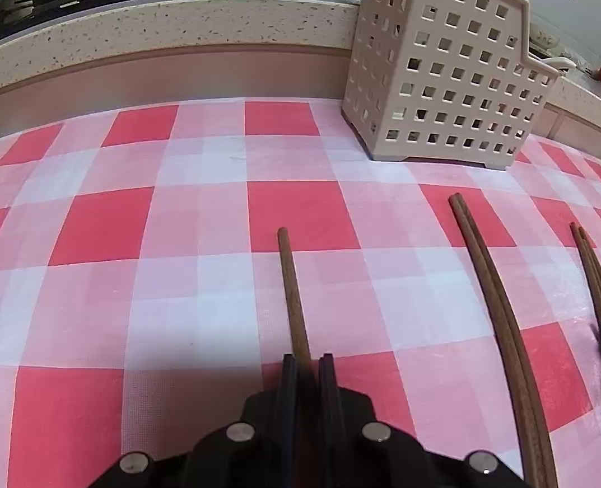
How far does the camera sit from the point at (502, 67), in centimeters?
18.7cm
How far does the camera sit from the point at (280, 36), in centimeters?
23.3cm
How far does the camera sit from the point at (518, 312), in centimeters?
15.9cm
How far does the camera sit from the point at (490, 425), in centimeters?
11.6cm
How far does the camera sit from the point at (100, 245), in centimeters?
16.1cm
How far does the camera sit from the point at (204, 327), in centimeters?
13.8cm
